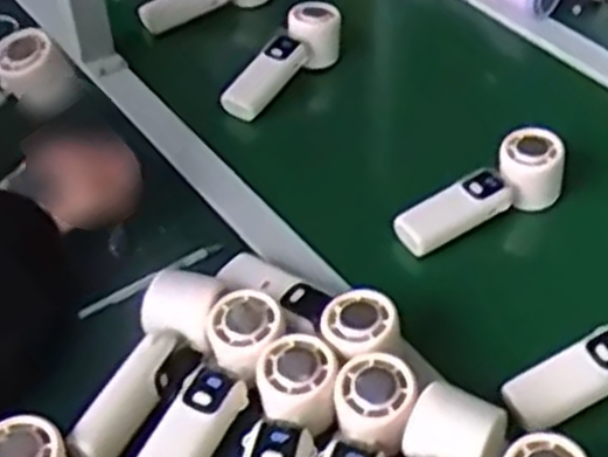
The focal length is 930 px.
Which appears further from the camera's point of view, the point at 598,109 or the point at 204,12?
the point at 204,12

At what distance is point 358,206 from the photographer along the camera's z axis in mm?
1148

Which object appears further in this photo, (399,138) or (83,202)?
(399,138)

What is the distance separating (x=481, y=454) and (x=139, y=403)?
247mm

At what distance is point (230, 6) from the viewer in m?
1.113

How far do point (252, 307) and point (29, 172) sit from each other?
0.216 m

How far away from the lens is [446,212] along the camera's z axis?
0.808 m

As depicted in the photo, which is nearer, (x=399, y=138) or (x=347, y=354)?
(x=347, y=354)

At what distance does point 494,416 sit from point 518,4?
1.984 ft

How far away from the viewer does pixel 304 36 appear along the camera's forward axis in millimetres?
979

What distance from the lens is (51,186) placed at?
31.11 inches

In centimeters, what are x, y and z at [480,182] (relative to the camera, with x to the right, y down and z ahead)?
(15.7, -4.0, 81.7)

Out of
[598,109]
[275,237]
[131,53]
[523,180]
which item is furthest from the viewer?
[275,237]

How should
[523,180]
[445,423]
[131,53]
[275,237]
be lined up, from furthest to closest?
[275,237] → [131,53] → [523,180] → [445,423]

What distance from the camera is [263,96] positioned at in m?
0.968

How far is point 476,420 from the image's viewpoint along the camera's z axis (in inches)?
24.70

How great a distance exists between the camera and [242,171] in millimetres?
999

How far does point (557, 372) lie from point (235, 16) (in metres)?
0.635

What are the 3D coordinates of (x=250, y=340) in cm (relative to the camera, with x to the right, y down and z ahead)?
(-3.9, 8.1, 68.2)

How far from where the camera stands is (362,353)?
65.7 centimetres

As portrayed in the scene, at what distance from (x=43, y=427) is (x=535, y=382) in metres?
0.344

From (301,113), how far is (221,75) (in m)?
0.118

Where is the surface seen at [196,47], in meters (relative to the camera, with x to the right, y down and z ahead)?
(-0.129, -0.218, 1.112)
